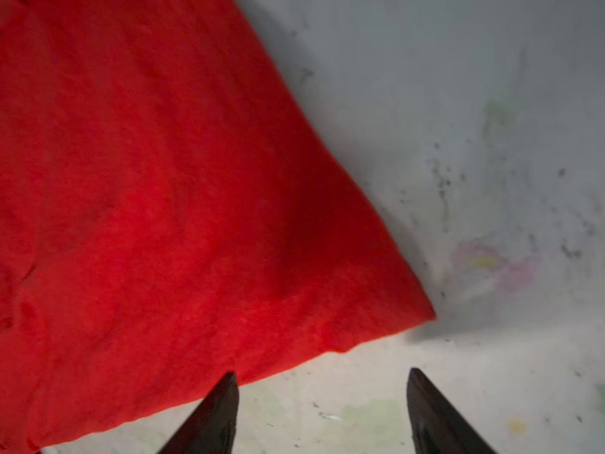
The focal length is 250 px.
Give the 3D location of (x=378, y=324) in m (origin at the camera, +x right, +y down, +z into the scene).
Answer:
(0.033, 0.039, 0.106)

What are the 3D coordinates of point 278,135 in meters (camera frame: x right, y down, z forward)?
(-0.009, -0.033, 0.101)

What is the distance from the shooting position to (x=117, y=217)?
0.440ft

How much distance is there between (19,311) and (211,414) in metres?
0.199

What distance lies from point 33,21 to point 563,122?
207 millimetres

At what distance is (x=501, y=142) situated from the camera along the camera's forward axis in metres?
0.079

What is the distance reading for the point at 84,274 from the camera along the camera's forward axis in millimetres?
155

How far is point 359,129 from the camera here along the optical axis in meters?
0.092

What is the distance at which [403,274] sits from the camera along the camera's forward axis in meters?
0.098

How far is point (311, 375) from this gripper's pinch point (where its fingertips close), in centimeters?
3.9

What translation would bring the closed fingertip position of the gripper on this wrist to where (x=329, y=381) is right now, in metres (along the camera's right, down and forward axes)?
(0.008, 0.019, 0.032)

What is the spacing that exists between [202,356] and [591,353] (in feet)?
0.566

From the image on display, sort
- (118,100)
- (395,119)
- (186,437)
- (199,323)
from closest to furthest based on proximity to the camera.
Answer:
1. (186,437)
2. (395,119)
3. (118,100)
4. (199,323)

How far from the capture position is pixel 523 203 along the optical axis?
0.081m

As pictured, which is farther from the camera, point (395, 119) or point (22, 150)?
point (22, 150)

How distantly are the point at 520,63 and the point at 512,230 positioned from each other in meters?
0.049

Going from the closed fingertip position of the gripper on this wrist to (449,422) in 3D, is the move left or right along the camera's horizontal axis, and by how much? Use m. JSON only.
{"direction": "right", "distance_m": 0.034}

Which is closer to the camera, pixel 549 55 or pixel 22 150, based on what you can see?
pixel 549 55

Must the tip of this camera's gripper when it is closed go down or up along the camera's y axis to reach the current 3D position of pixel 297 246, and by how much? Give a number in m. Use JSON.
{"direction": "up", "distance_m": 0.045}

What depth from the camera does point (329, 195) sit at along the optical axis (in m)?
0.100

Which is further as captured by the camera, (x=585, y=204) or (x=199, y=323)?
(x=199, y=323)

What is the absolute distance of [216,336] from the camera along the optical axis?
13.7 cm

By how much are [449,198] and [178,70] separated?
4.47 inches

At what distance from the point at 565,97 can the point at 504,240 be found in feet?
0.141

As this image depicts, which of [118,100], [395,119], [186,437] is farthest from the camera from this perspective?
[118,100]

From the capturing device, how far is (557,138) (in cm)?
7.4

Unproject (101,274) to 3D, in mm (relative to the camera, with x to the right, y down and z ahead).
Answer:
(-115, 25, 151)
